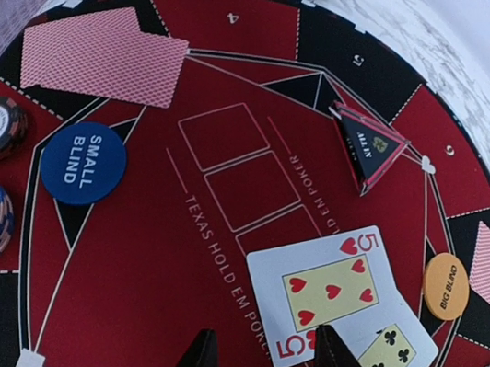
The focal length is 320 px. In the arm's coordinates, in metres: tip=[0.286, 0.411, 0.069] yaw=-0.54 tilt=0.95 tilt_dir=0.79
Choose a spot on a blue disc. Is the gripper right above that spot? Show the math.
Blue disc: pixel (85, 155)
Going straight down, the gripper lands at: (230, 337)
Offset right in the image ≈ -0.082 m
Offset up in the image ≈ 0.085 m
Image right, in the arm's axes = (cos(yaw), sin(yaw)) = (cos(-0.54), sin(-0.54)) = (0.858, -0.514)
Image up, in the arm's axes = (-sin(yaw), cos(yaw)) = (0.514, 0.858)
Move = offset right × image right + offset up × image up = -0.082 × (0.858, -0.514) + 0.085 × (0.514, 0.858) = (-0.027, 0.115) m
New position = tip + move = (0.286, 0.411) + (-0.027, 0.115) = (0.259, 0.526) m
Length of the move = √((-0.027)² + 0.115²) = 0.118 m
Lined up (within 0.02 m)? 0.118 ≥ 0.02, so no
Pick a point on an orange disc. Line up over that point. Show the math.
Orange disc: pixel (446, 282)
Going straight down, the gripper lands at: (230, 337)
Offset right in the image ≈ 0.150 m
Offset up in the image ≈ 0.024 m
Image right, in the arm's axes = (cos(yaw), sin(yaw)) = (cos(-0.54), sin(-0.54)) = (0.858, -0.514)
Image up, in the arm's axes = (-sin(yaw), cos(yaw)) = (0.514, 0.858)
Move = offset right × image right + offset up × image up = 0.150 × (0.858, -0.514) + 0.024 × (0.514, 0.858) = (0.141, -0.057) m
New position = tip + move = (0.286, 0.411) + (0.141, -0.057) = (0.427, 0.354) m
Length of the move = √(0.141² + (-0.057)²) = 0.152 m
Lined up already (within 0.02 m)? 0.152 ≥ 0.02, so no
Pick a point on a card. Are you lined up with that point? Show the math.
Card: pixel (331, 280)
Going straight down, the gripper lands at: (230, 337)
Offset right in the image ≈ 0.056 m
Offset up in the image ≈ 0.030 m
Image right, in the arm's axes = (cos(yaw), sin(yaw)) = (cos(-0.54), sin(-0.54)) = (0.858, -0.514)
Image up, in the arm's axes = (-sin(yaw), cos(yaw)) = (0.514, 0.858)
Move = offset right × image right + offset up × image up = 0.056 × (0.858, -0.514) + 0.030 × (0.514, 0.858) = (0.063, -0.003) m
New position = tip + move = (0.286, 0.411) + (0.063, -0.003) = (0.349, 0.408) m
Length of the move = √(0.063² + (-0.003)²) = 0.063 m
Lined up (within 0.02 m)? 0.063 ≥ 0.02, so no
